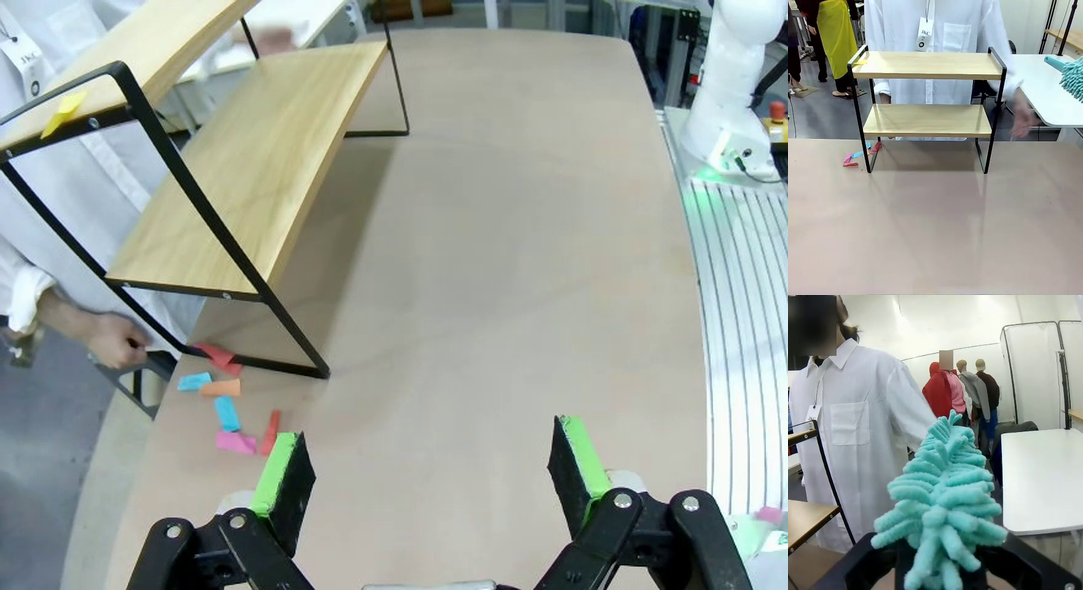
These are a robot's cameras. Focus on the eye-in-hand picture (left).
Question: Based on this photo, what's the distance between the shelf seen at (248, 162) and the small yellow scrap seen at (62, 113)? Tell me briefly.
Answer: Roughly 23.8 cm.

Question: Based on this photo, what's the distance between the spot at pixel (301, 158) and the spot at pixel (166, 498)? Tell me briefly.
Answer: Roughly 38.9 cm.

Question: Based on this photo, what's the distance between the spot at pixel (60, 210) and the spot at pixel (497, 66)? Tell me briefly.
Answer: Roughly 75.3 cm.

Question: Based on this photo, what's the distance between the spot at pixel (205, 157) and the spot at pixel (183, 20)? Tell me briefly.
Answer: Roughly 22.2 cm.

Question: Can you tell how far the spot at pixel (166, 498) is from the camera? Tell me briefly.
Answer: It's about 41.3 cm away.

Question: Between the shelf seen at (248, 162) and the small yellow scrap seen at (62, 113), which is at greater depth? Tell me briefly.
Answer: That's the shelf.

